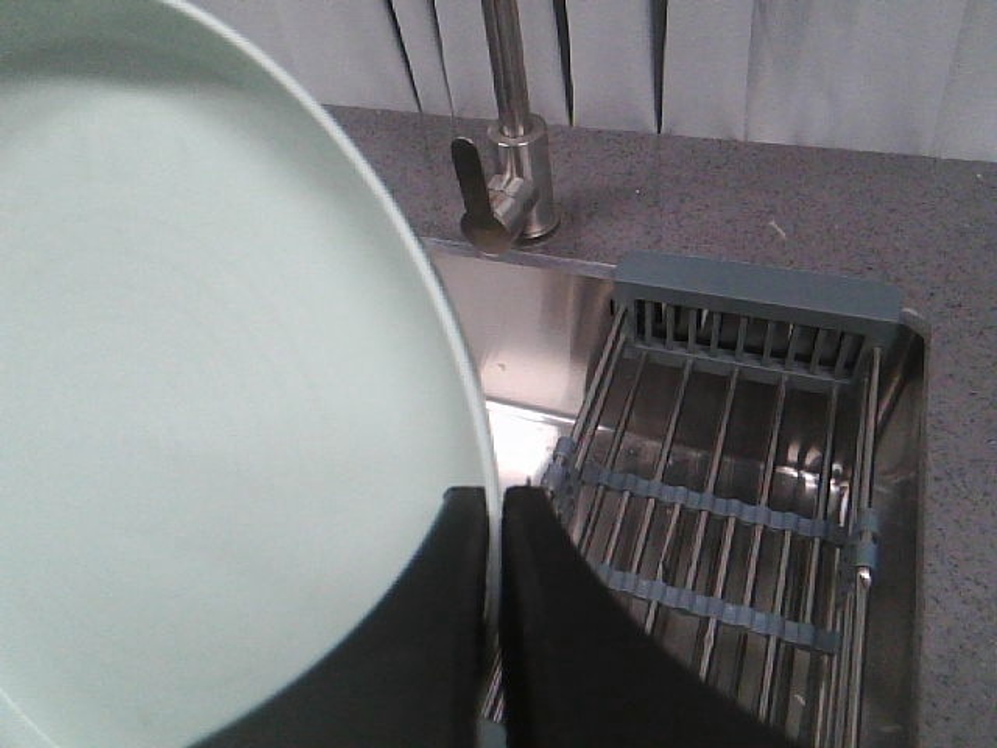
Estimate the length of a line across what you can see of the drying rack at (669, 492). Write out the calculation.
Actual size ≈ 18.5 cm
Edges: (544, 480), (876, 514)
Apparent size = √((876 − 544)² + (514 − 480)²) = 334 px
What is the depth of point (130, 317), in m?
0.153
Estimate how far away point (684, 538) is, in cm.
50.6
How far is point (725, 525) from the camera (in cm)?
50.7
